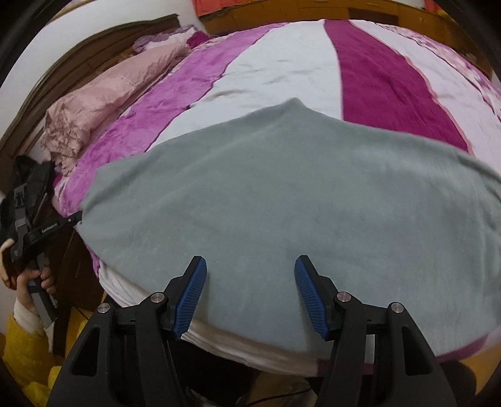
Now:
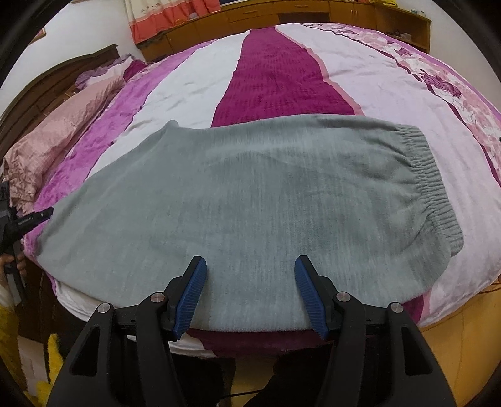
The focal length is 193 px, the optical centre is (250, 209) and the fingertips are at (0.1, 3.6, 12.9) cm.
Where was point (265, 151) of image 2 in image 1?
[416, 173]
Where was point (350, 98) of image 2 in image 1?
[462, 131]
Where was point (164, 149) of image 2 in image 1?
[293, 130]
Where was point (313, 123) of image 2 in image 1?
[454, 157]
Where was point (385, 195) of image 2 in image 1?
[493, 244]
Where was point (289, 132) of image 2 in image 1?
[435, 158]
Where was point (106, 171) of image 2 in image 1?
[191, 138]
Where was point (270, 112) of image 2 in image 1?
[405, 124]
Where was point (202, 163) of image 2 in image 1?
[351, 163]
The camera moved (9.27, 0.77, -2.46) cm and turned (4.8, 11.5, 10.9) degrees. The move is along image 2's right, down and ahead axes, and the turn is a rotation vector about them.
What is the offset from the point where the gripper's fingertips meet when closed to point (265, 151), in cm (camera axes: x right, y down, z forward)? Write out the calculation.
In image 1: (416, 173)
Lens distortion: too large to triangulate
Depth by eye ≈ 15.7 cm
Right of the camera ≈ 1.3 cm
Down from the camera ≈ -4.9 cm
From the fingertips = (right, down, depth) − fingertips = (1.3, -4.9, 15.7) − (0.1, 3.6, 12.9) = (1.2, -8.5, 2.8) cm
If I closed now, would that point be between the fingertips? no
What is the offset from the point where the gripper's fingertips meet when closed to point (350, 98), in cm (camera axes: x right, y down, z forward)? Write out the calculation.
In image 1: (462, 131)
Lens distortion: too large to triangulate
Depth by eye ≈ 19.3 cm
Right of the camera ≈ 13.0 cm
Down from the camera ≈ -14.5 cm
From the fingertips = (right, down, depth) − fingertips = (13.0, -14.5, 19.3) − (0.1, 3.6, 12.9) = (12.9, -18.1, 6.4) cm
If I closed now, would that point be between the fingertips? no
